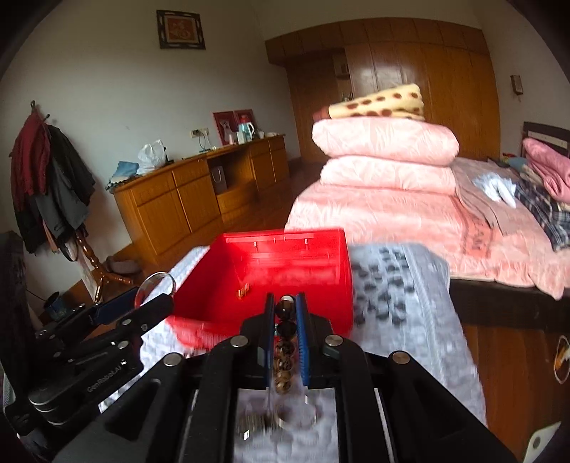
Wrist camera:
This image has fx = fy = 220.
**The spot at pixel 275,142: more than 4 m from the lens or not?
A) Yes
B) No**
B

